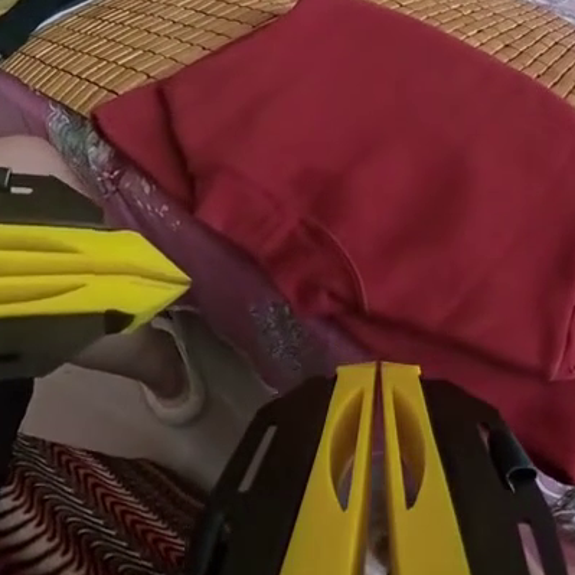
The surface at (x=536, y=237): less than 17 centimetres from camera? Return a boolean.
false

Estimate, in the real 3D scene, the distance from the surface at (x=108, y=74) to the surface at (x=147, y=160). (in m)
0.199 metres or so.

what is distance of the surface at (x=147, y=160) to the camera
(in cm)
The camera is 33.5 centimetres from the surface at (x=147, y=160).

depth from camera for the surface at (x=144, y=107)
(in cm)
The depth is 36.1 centimetres.

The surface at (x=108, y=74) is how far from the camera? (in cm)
The depth is 43.4 centimetres.

